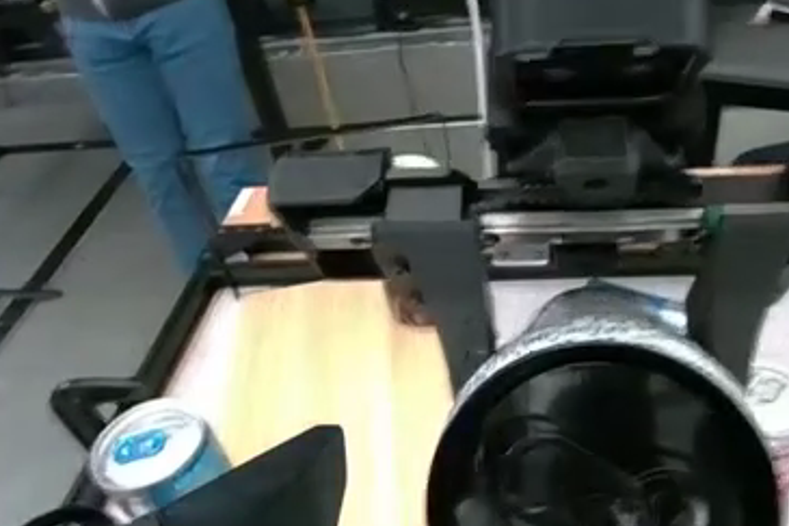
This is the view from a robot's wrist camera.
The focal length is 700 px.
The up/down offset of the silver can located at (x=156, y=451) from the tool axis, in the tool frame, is 10.3 cm down.
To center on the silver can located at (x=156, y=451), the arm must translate left.
